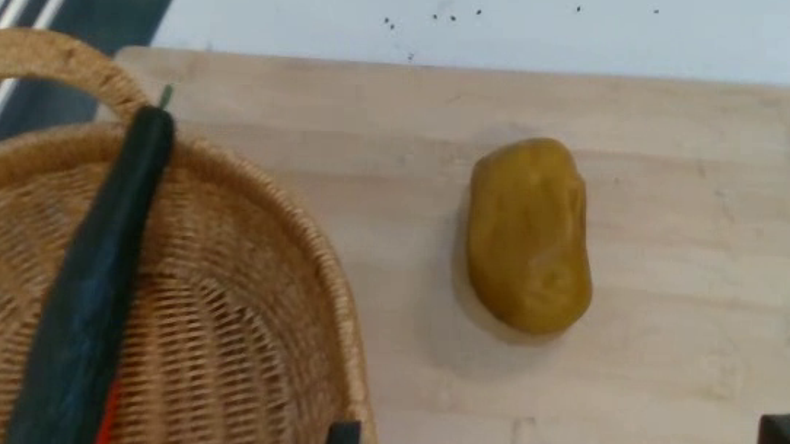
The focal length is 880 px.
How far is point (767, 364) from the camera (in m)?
0.403
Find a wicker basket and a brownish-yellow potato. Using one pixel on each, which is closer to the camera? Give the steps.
Wicker basket: pixel (242, 360), depth ≈ 43.3 cm
Brownish-yellow potato: pixel (528, 256), depth ≈ 38.4 cm
Comparison: 38.4 < 43.3
Answer: brownish-yellow potato
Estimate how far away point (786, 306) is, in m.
0.411
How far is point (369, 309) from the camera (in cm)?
44.1
